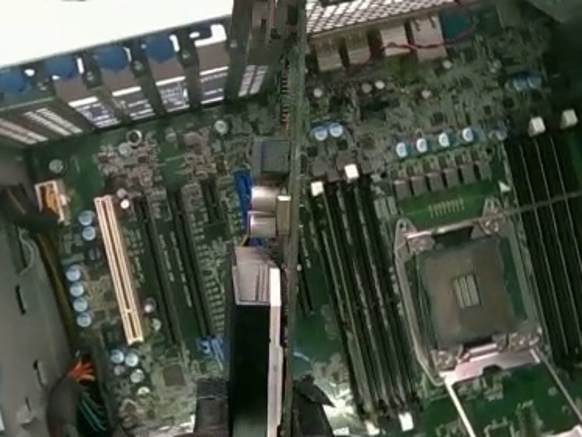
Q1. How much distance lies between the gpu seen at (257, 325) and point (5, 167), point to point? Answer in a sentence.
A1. A string stretched from the gpu seen at (257, 325) to point (5, 167) would measure 9.1 inches.

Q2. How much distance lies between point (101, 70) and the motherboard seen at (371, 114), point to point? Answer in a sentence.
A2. A string stretched from point (101, 70) to the motherboard seen at (371, 114) would measure 7.0 inches.

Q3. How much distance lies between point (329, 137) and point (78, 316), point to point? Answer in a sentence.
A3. A string stretched from point (329, 137) to point (78, 316) would measure 7.1 inches.

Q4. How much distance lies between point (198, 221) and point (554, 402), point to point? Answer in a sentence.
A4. A string stretched from point (198, 221) to point (554, 402) would measure 9.6 inches.

